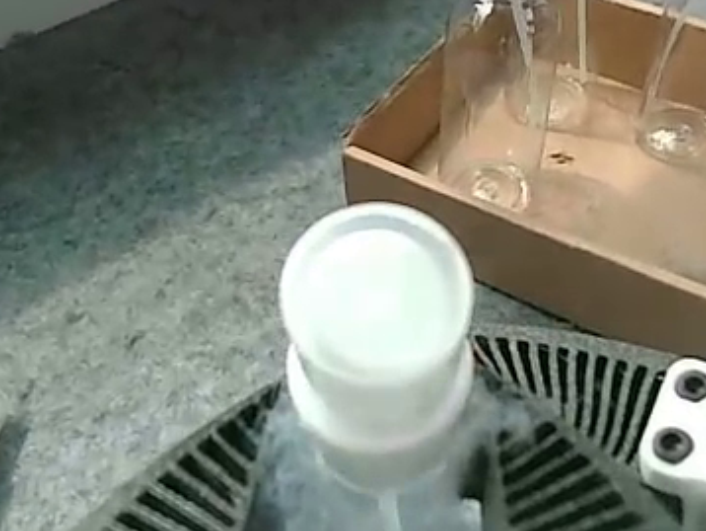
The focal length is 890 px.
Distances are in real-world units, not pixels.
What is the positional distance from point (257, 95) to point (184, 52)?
0.053 meters

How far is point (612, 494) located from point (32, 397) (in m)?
0.265

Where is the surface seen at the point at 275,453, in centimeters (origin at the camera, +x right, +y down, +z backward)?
(-1.0, 2.4, -11.3)

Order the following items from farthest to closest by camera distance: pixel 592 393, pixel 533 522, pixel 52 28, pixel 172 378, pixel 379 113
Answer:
pixel 52 28, pixel 379 113, pixel 172 378, pixel 592 393, pixel 533 522

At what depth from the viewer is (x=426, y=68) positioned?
38.3 centimetres

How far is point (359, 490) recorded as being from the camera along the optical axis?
0.365 feet

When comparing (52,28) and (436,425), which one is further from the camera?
(52,28)

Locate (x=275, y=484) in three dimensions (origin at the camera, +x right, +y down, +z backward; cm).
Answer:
(-1.0, 2.7, -11.0)

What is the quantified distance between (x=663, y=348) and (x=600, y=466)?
0.743ft

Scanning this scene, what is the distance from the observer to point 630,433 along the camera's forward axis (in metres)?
0.137

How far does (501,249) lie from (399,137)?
0.260ft

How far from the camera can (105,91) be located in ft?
1.433

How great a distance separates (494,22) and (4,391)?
219 millimetres

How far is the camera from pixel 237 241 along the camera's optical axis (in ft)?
1.211

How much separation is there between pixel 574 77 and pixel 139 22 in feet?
0.751

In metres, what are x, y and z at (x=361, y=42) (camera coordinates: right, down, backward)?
(0.005, -0.115, -0.459)

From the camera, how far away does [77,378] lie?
326mm

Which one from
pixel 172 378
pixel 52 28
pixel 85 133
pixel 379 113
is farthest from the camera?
pixel 52 28

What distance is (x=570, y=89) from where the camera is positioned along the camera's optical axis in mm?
415

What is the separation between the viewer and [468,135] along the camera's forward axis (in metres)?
0.359

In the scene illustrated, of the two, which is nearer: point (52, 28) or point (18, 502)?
point (18, 502)

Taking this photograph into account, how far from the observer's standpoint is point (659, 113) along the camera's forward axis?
0.386 meters
